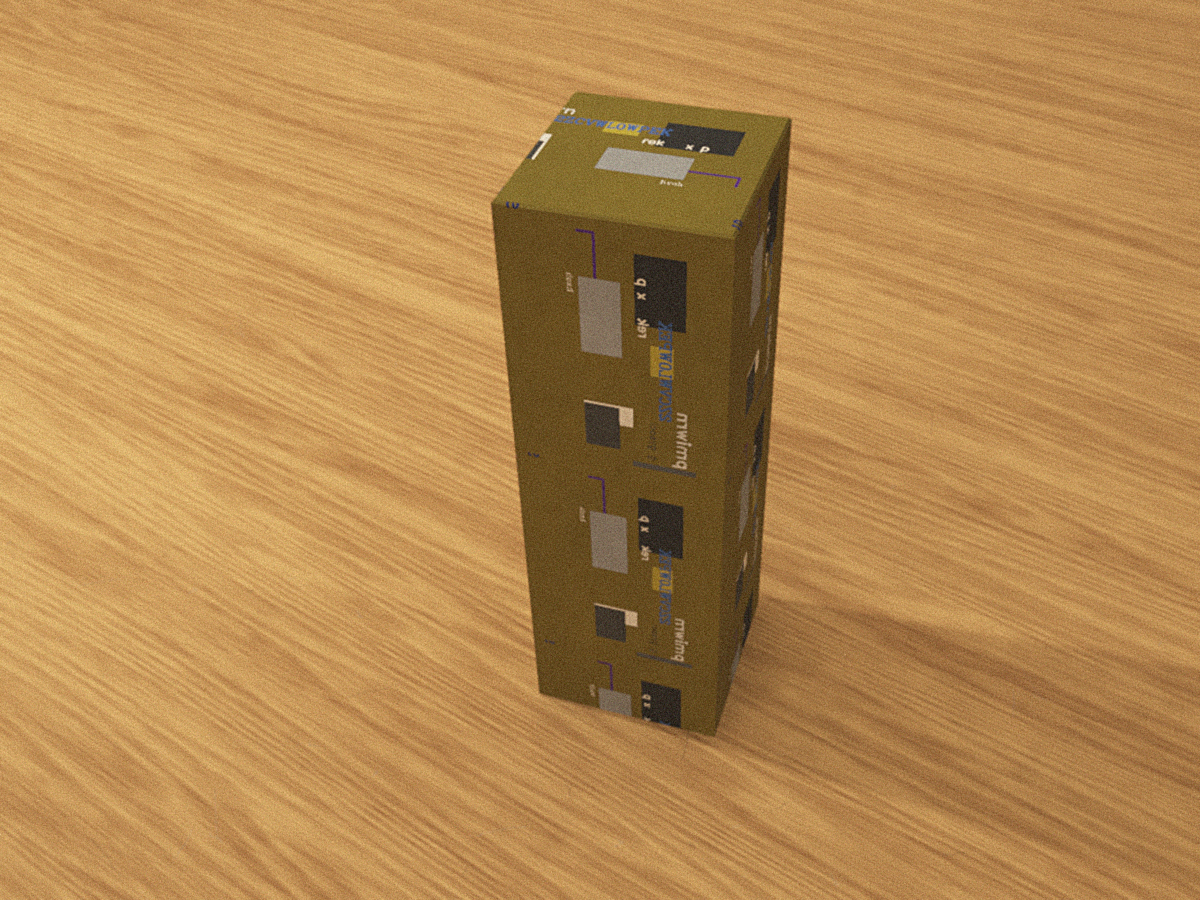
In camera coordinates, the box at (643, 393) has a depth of 37.8 cm.
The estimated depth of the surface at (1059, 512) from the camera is 55.3 cm.
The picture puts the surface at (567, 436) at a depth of 39.8 cm.
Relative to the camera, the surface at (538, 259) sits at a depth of 35.9 cm.
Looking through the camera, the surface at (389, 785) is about 46.1 cm away.
